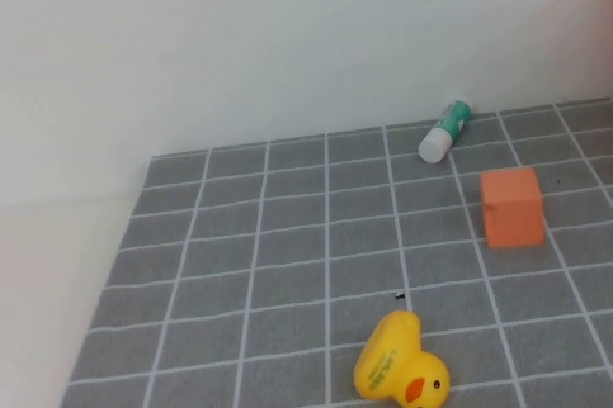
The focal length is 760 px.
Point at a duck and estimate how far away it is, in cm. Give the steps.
Location: (401, 365)
Edge pixels: (358, 359), (441, 359)
Span in the image = 441 − 358 = 83 px
True span ≈ 4.2 cm
Depth = focal length × true span ÷ span in the image = 760 × 4.2 ÷ 83 = 38.5 cm
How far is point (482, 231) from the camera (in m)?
0.520
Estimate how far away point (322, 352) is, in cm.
43.6
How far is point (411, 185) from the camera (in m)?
0.580
